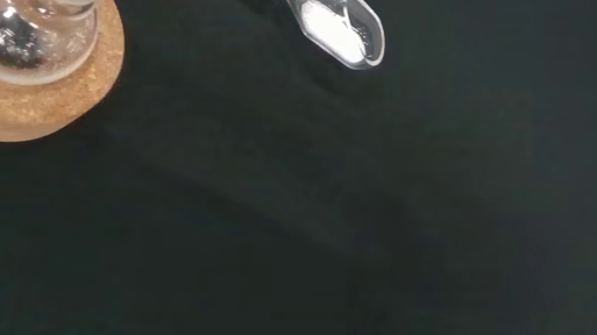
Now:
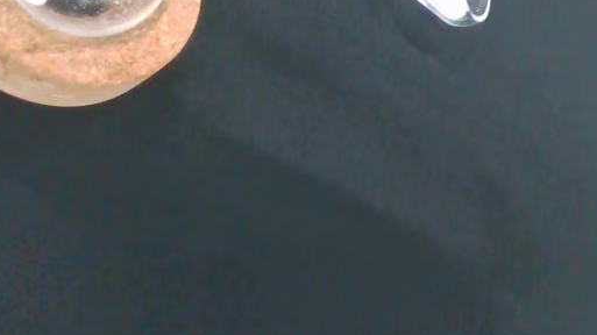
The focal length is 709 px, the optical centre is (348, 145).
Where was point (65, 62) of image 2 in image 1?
[8, 106]
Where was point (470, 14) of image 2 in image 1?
[366, 59]
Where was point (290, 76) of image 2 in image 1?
[205, 112]
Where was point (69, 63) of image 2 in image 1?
[11, 107]
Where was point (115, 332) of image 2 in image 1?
[50, 327]
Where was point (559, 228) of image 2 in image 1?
[448, 240]
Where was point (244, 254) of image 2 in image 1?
[163, 263]
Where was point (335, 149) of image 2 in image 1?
[245, 174]
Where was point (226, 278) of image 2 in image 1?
[147, 283]
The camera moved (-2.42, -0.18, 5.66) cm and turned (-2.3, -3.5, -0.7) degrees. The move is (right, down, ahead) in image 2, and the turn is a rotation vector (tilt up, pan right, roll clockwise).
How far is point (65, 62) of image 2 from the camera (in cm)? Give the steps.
Match in image 1: (8, 106)
Lens distortion: small
Corrected for the turn = (8, 106) rotated by (2.3, 3.5, 0.7) degrees = (60, 75)
Parallax in y = 75 - 62 = 13 px
Pixels from centre = 75 - 145 = -70 px
Depth = (focal length * move down - pixels from centre * move ahead) / parallax = (709 * (-0.18) - (-70) * 5.66) / 13 = (-127.62 - (-396.2)) / 13 = 268.58 / 13 = 20.7 cm
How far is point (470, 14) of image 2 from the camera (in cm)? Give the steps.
Match in image 1: (366, 59)
Lens distortion: small
Corrected for the turn = (366, 59) rotated by (2.3, 3.5, 0.7) degrees = (411, 30)
Parallax in x = 411 - 470 = -59 px
Pixels from centre = 411 - 348 = 63 px
Depth = (focal length * move right - pixels from centre * move ahead) / parallax = (709 * (-2.42) - 63 * 5.66) / (-59) = (-1715.78 - 356.58) / (-59) = -2072.36 / (-59) = 35.1 cm
